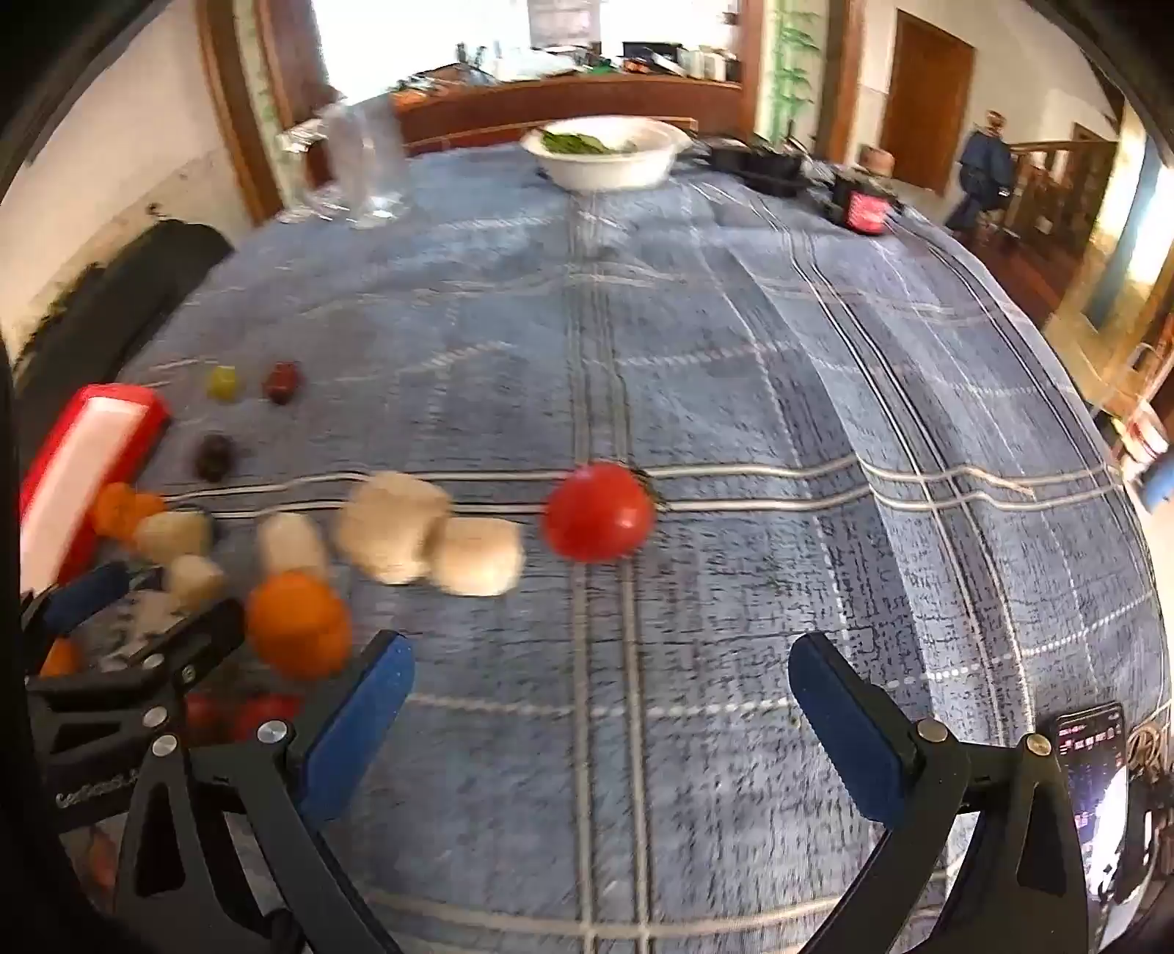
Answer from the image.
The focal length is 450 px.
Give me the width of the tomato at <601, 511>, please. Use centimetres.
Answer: 3.5 cm
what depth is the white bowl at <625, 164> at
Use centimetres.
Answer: 29.7 cm
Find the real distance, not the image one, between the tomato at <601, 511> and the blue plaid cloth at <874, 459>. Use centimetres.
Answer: 12.0 cm
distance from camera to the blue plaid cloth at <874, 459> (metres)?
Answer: 0.164 m
